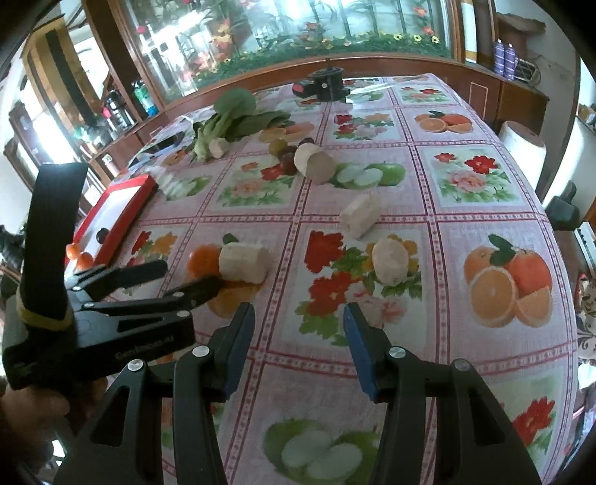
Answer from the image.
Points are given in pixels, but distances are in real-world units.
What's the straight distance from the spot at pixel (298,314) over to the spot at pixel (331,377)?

around 5.1 cm

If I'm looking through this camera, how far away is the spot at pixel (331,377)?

around 12.7 cm

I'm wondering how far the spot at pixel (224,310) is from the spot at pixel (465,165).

around 27.8 cm

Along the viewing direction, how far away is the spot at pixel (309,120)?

around 33.4 cm

